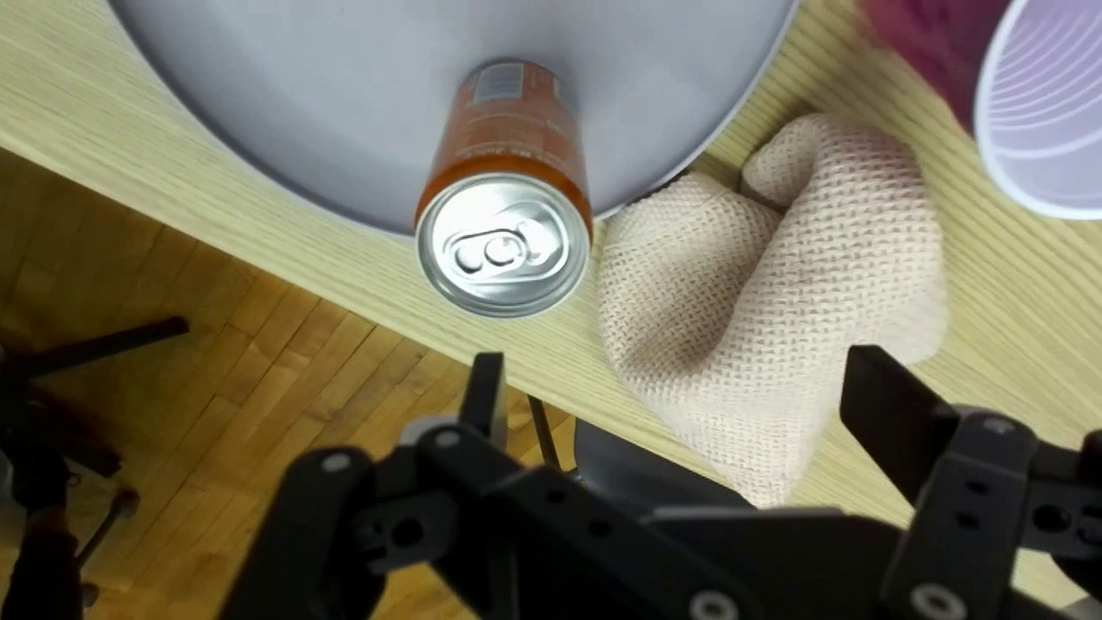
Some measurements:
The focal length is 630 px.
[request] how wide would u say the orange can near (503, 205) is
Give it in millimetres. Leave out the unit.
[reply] 49
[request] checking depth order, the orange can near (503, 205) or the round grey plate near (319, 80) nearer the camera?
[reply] orange can
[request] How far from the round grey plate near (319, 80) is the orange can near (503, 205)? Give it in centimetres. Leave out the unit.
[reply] 13
